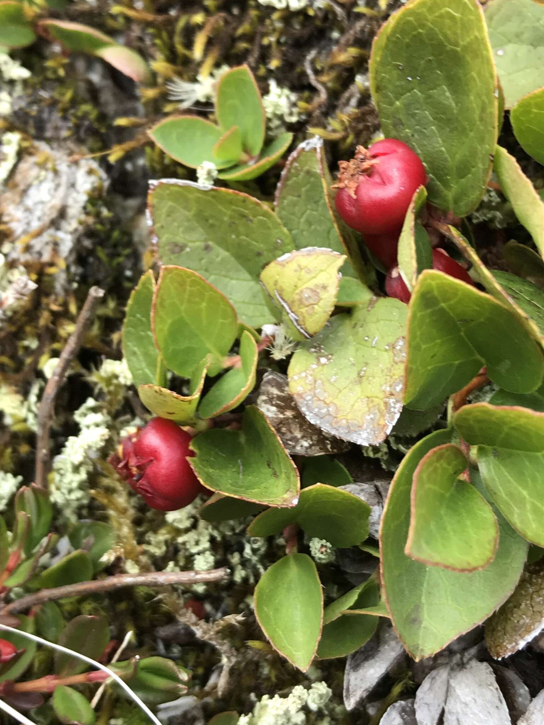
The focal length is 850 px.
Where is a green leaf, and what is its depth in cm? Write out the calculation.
Location: (439, 587)
Opposite edges: (411, 448), (454, 637)
Size in the image = √((454 − 411)² + (637 − 448)²) = 194 px
Actual size ≈ 1.9 cm
Distance from the camera = focal length × actual size / size in the image = 850 × 1.9 / 194 = 8.3 cm
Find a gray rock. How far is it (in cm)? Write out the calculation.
Location: (293, 420)
Opposite edges: (260, 383), (323, 453)
Size in the image = √((323 − 260)² + (453 − 383)²) = 94 px
Actual size ≈ 1.0 cm
Distance from the camera = focal length × actual size / size in the image = 850 × 1.0 / 94 = 9.0 cm
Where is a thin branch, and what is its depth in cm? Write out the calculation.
Location: (58, 381)
Opposite edges: (35, 483), (92, 287)
Size in the image = √((92 − 35)² + (483 − 287)²) = 204 px
Actual size ≈ 2.6 cm
Distance from the camera = focal length × actual size / size in the image = 850 × 2.6 / 204 = 10.8 cm
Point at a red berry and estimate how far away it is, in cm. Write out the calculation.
Location: (379, 186)
Opposite edges: (352, 228), (405, 144)
Size in the image = √((405 − 352)² + (228 − 144)²) = 99 px
Actual size ≈ 1.0 cm
Distance from the camera = focal length × actual size / size in the image = 850 × 1.0 / 99 = 8.6 cm
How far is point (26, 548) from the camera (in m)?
0.100
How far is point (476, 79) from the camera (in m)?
0.083
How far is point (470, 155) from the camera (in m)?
0.087
